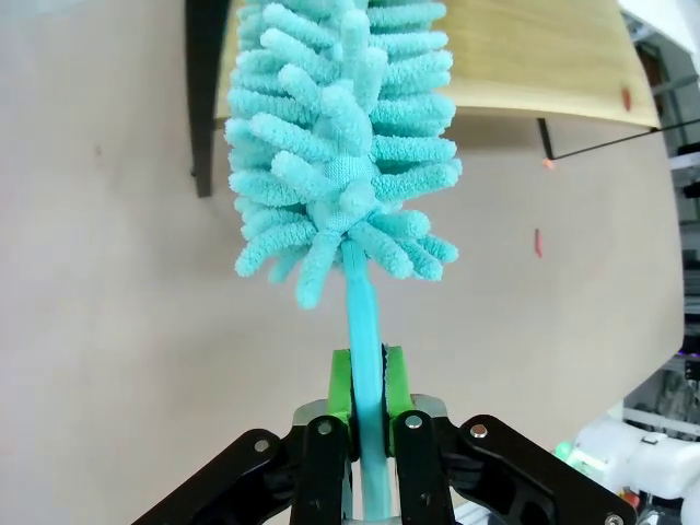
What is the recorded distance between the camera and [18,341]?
24.1 cm

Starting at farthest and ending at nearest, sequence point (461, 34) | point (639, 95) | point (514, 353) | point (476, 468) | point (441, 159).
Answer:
1. point (514, 353)
2. point (639, 95)
3. point (461, 34)
4. point (441, 159)
5. point (476, 468)

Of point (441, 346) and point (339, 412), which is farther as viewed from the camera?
point (441, 346)

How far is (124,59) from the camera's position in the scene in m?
0.270

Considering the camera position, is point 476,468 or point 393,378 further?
point 393,378

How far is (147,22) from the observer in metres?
0.275

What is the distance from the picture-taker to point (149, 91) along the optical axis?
0.923 feet

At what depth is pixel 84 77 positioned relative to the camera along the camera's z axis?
0.257 metres

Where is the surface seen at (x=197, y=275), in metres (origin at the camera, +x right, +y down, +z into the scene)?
(-0.123, 0.005, 0.301)

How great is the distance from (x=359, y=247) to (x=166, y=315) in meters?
0.234

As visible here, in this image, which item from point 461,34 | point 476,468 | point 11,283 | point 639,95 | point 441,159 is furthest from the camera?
point 639,95

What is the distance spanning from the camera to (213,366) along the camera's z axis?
306 mm

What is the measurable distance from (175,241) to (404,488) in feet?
0.891

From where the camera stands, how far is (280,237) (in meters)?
0.118

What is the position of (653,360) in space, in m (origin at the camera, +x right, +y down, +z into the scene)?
(0.550, 0.167, 0.560)

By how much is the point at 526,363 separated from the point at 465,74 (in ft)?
1.148

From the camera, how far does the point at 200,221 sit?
0.991 ft

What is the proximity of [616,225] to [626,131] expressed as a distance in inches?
7.05

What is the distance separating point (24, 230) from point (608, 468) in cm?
89.8

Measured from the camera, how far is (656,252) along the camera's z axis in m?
0.557

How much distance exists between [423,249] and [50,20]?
39.4 cm

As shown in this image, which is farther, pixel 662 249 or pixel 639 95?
pixel 662 249

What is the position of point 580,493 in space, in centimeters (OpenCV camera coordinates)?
(5.4, 5.3, 7.2)
